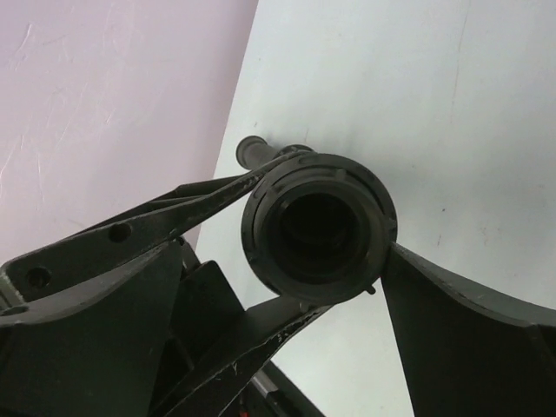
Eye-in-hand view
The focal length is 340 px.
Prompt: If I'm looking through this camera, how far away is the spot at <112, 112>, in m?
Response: 0.594 m

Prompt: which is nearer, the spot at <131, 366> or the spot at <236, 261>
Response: the spot at <131, 366>

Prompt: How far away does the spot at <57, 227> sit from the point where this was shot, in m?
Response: 0.591 m

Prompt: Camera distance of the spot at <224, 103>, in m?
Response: 0.711 m

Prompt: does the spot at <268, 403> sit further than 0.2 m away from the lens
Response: yes

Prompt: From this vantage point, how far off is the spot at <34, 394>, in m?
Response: 0.066 m

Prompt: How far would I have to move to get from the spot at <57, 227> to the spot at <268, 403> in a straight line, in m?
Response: 0.461 m

